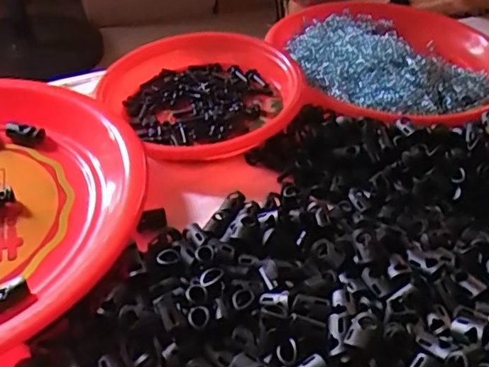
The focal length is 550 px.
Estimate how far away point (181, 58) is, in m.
0.430
